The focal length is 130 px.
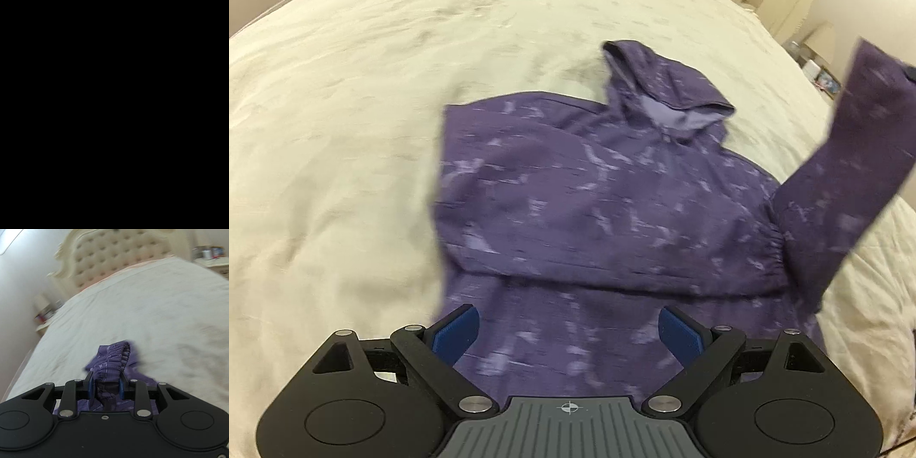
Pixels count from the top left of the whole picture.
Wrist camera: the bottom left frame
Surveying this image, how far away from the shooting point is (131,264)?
50.17 inches

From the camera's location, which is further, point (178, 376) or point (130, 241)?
point (130, 241)

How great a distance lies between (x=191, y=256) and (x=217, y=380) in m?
1.520

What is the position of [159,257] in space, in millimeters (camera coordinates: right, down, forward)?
(515, -953, 1170)

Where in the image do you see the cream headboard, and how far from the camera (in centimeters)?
(115, 255), 121.5 centimeters

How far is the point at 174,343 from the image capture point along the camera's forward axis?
45.1 centimetres

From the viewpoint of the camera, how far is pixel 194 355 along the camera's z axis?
1.203ft

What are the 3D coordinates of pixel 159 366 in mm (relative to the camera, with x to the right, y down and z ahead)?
(153, 77, 423)

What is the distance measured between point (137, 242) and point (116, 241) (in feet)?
0.740

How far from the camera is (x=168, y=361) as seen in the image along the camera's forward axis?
16.42 inches

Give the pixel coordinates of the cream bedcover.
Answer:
(157, 308)

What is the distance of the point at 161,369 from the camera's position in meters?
0.410

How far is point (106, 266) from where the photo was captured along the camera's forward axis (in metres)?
1.308

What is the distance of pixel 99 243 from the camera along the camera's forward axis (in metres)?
1.123

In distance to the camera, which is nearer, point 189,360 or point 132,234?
point 189,360

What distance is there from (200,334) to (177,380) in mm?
189

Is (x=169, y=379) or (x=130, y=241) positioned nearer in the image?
(x=169, y=379)

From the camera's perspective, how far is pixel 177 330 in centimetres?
48.2

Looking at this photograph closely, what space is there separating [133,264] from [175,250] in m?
0.536
